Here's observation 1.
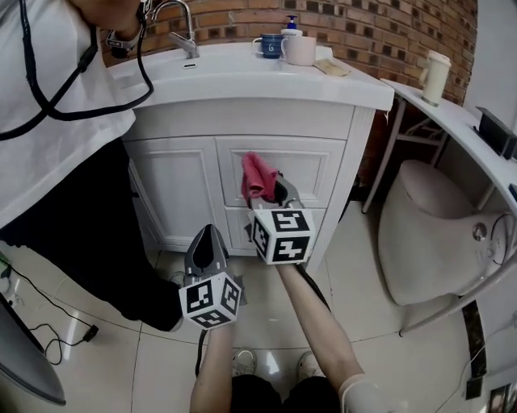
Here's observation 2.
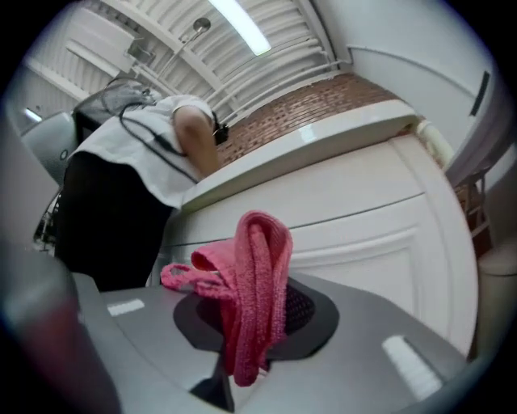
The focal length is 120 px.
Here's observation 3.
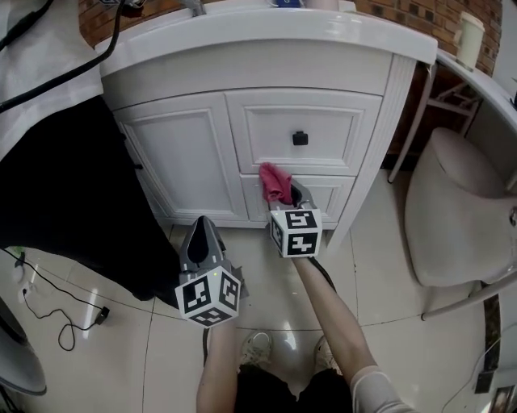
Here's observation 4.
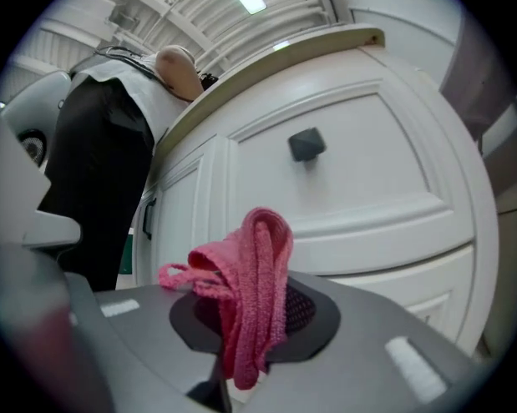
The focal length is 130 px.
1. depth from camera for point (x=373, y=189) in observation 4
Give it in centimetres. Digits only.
8.2
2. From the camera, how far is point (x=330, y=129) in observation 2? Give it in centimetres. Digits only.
13.5
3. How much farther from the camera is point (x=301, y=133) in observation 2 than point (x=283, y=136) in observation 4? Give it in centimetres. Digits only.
2.1
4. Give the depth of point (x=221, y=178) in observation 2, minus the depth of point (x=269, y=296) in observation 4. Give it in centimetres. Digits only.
15.5
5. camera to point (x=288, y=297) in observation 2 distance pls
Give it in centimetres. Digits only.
7.2
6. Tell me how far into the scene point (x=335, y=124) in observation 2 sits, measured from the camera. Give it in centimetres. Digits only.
13.3
